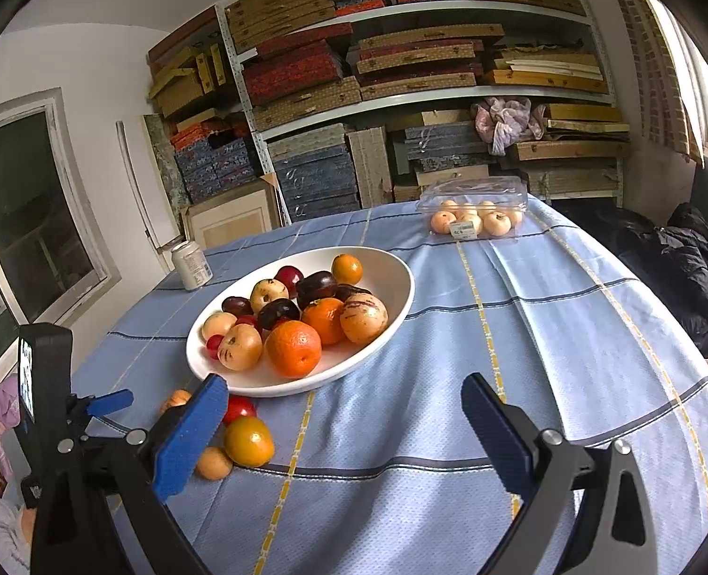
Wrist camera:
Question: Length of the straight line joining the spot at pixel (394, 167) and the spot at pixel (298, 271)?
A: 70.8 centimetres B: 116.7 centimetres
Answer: B: 116.7 centimetres

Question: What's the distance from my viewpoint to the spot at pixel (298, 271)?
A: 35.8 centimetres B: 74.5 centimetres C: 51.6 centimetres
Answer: A: 35.8 centimetres

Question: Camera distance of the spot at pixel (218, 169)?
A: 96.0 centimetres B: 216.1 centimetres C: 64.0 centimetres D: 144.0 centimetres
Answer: D: 144.0 centimetres

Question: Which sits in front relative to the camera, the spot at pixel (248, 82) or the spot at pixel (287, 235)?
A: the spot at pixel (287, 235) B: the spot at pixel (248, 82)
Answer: A: the spot at pixel (287, 235)

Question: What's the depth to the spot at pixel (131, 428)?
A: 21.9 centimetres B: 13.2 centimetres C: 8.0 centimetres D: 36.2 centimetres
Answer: A: 21.9 centimetres

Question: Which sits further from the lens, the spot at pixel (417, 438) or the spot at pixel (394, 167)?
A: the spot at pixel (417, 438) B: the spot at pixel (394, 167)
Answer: B: the spot at pixel (394, 167)

